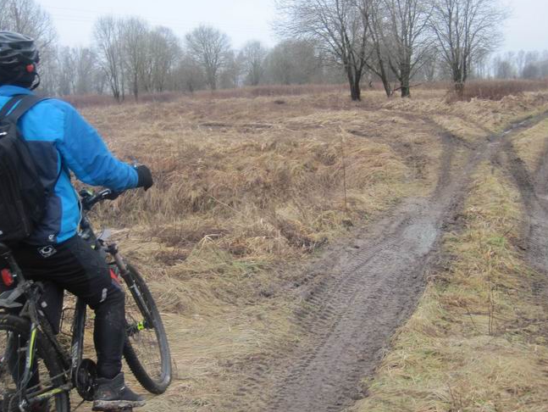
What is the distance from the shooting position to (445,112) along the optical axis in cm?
1892

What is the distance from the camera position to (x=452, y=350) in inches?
148

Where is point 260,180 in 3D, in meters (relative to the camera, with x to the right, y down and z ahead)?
(-0.24, -0.45, 9.20)

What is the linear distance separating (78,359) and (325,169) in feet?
26.5

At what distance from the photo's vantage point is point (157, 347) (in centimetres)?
355

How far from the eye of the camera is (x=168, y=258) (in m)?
5.70

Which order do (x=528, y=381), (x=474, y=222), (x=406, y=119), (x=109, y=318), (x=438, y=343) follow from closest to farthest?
(x=109, y=318) < (x=528, y=381) < (x=438, y=343) < (x=474, y=222) < (x=406, y=119)

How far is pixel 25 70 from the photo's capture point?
250 centimetres

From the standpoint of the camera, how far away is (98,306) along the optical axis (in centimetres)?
275

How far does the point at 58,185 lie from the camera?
2499 millimetres

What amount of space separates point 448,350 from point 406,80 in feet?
95.7

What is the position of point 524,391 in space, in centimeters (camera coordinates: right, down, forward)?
(159, 118, 317)

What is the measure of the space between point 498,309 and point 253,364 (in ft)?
7.62

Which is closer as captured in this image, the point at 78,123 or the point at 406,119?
the point at 78,123

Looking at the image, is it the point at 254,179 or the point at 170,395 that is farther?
the point at 254,179

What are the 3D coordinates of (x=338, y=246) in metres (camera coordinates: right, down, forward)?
(0.83, 0.52, 6.54)

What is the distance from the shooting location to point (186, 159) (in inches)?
415

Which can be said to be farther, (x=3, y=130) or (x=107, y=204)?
(x=107, y=204)

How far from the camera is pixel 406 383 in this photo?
11.0ft

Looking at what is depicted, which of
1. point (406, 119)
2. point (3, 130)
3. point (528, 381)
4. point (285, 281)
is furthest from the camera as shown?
point (406, 119)

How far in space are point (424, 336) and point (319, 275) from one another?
175 centimetres

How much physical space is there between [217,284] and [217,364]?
1.46 m

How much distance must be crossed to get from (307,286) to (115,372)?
2.77m
